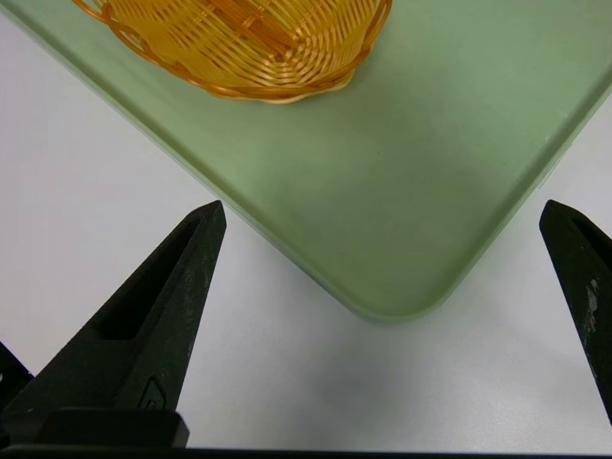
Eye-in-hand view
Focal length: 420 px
<question>Given 100 millimetres, is pixel (27, 71) nearer the camera than that? Write 1 for yes and 0 for no.</question>
<answer>0</answer>
<question>How much distance separates the camera from pixel (415, 333), in millimeters?</question>
<answer>205 millimetres</answer>
<question>Please tell me the depth of pixel (460, 153) as seen from the camera. In millimeters, please.</question>
<answer>215 millimetres</answer>
<question>Judge whether pixel (171, 51) lies more than 150 millimetres away from the camera. Write 1 for yes and 0 for no.</question>
<answer>1</answer>
